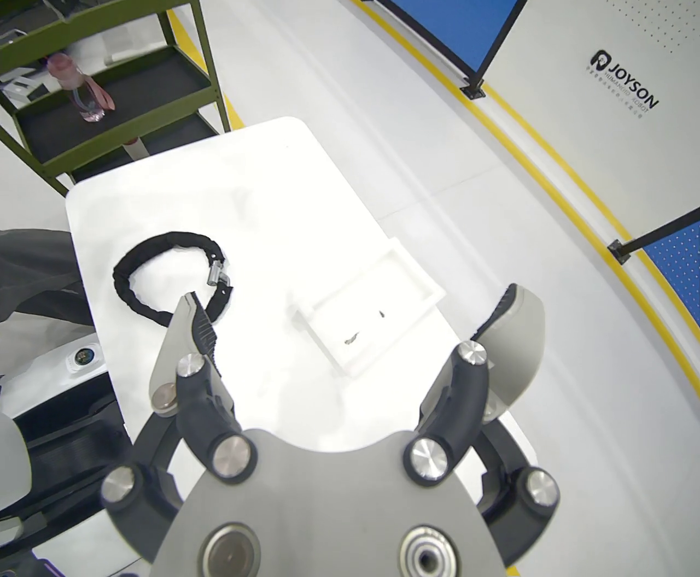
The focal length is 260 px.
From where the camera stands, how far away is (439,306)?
124.8 centimetres

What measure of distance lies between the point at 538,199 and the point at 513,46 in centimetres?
109.1

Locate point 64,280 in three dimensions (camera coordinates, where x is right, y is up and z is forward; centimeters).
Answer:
(-70.3, -0.3, 64.3)

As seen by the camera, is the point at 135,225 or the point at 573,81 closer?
the point at 135,225

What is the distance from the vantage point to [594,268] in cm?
146.7

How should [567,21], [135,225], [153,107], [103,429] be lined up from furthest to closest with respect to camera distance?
[567,21] → [153,107] → [103,429] → [135,225]

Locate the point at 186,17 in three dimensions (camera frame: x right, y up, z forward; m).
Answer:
(-1.110, 1.956, 1.786)

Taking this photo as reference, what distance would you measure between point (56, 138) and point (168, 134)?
16.16 inches

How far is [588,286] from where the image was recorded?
4.632 ft

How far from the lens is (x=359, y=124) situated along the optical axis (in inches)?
64.06

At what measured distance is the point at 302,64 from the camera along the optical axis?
1.769 m

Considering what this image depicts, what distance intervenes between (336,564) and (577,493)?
66.69 inches

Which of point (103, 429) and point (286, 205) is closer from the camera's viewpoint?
point (286, 205)

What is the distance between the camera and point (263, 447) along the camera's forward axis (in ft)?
0.197

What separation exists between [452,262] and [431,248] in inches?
5.12

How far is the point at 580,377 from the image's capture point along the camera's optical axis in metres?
1.206

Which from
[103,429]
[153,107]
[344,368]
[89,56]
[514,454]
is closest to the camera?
[514,454]

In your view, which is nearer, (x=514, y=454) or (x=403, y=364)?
(x=514, y=454)

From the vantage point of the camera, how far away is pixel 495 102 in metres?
1.959

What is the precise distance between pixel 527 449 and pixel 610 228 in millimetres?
1994

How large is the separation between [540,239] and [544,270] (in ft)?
0.683

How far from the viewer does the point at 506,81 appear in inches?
70.40

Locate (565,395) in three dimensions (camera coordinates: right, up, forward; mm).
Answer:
(1099, -556, 1164)
